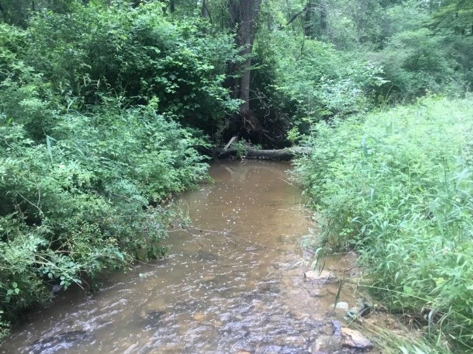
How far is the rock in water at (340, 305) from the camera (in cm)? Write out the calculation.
Edges: (331, 305), (348, 308)
Real size ≈ 17.2 cm
Size in the image = √((348 - 331)² + (308 - 305)²) = 17 px
Focal length ≈ 360 px
Distance from the camera = focal length × real size / size in the image = 360 × 17.2 / 17 = 364.2 cm
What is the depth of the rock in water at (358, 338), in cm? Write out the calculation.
Edges: (340, 334), (372, 344)
Real size ≈ 27.4 cm
Size in the image = √((372 - 340)² + (344 - 334)²) = 34 px
Distance from the camera = focal length × real size / size in the image = 360 × 27.4 / 34 = 290.1 cm
